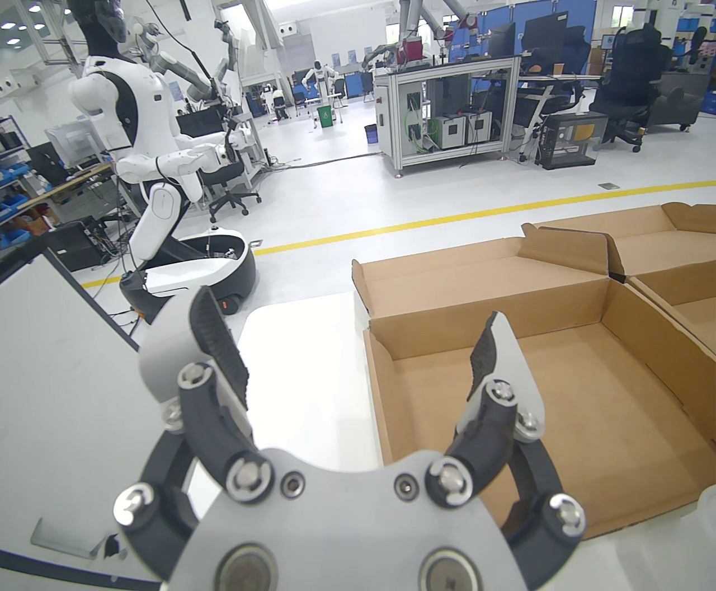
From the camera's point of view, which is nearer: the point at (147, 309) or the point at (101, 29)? point at (101, 29)
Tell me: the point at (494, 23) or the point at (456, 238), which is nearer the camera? point at (456, 238)
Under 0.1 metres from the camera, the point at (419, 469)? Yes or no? Yes
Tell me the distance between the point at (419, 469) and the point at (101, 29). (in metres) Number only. 1.68
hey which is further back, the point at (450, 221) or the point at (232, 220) point at (232, 220)
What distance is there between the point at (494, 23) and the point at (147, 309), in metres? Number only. 4.39
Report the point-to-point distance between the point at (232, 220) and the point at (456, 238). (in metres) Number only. 2.13
